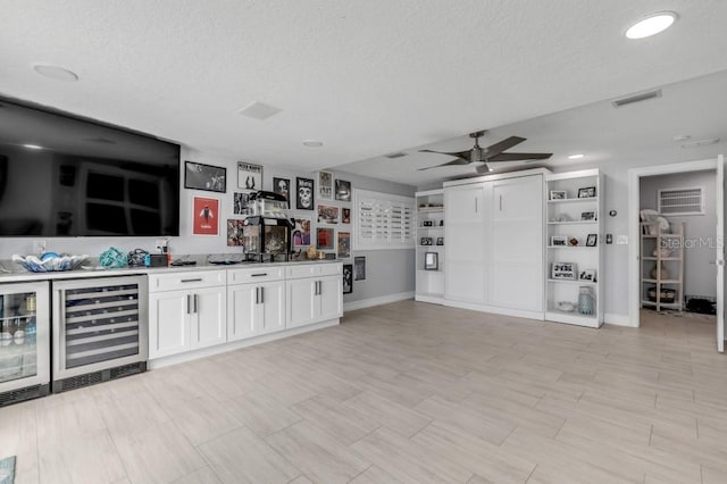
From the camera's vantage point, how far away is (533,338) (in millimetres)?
4145

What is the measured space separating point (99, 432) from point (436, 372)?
8.47 feet

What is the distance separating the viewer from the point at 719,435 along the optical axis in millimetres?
2035

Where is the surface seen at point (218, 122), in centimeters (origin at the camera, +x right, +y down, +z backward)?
(-138, -114, -307)

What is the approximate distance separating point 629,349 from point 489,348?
160cm

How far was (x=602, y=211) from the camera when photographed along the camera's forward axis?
16.2 ft

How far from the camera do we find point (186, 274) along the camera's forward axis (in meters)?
3.31

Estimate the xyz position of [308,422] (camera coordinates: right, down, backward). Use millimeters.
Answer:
(-377, 1231, -2211)

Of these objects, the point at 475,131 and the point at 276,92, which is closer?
the point at 276,92

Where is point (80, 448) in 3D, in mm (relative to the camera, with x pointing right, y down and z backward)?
(-1688, 1228, -1926)

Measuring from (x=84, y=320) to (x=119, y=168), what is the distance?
4.89 ft

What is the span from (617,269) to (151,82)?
6.12 meters

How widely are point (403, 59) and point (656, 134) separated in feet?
11.7

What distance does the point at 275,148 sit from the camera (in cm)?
390

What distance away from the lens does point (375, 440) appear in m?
2.00

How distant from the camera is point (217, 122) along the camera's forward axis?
3070 millimetres

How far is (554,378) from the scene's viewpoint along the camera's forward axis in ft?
9.53

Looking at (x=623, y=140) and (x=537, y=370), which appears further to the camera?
(x=623, y=140)

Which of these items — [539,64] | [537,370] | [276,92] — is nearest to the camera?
[539,64]

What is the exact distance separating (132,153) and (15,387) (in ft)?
7.25

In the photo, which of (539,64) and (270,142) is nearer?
(539,64)

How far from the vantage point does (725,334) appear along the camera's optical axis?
13.7ft

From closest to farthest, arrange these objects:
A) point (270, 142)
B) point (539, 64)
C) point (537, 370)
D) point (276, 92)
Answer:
point (539, 64) < point (276, 92) < point (537, 370) < point (270, 142)
